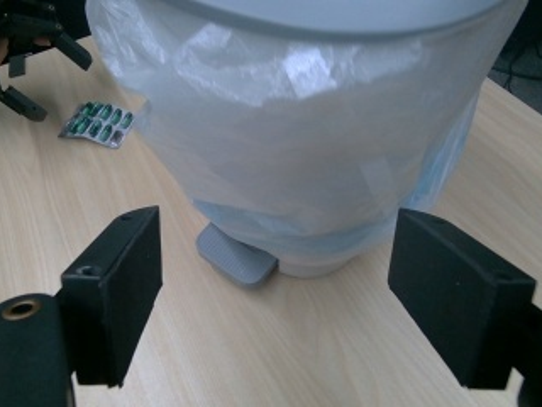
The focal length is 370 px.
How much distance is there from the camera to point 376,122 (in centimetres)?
13.8

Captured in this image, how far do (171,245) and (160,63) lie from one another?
228 millimetres

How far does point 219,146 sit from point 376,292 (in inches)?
8.93

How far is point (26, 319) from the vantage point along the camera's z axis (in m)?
0.058

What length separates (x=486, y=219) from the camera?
0.361 metres

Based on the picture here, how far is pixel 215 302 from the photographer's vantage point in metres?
0.313

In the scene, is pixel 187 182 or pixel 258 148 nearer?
pixel 258 148

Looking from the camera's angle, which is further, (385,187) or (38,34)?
(38,34)

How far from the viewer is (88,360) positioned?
2.66 inches

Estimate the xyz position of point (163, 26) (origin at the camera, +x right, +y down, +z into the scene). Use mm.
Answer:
(-41, -67, 135)

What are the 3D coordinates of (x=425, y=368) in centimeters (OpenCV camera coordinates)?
(11.7, 12.6, 29.0)

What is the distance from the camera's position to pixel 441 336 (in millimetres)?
84

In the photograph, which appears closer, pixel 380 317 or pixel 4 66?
pixel 380 317

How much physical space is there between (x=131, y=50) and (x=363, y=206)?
0.134 m

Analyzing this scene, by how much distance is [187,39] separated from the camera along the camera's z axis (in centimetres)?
12.9

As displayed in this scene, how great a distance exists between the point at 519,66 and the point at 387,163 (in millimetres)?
1660

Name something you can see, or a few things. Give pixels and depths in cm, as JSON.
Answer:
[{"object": "pack", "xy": [97, 124], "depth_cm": 40.9}]

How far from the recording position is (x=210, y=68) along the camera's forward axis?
0.127m
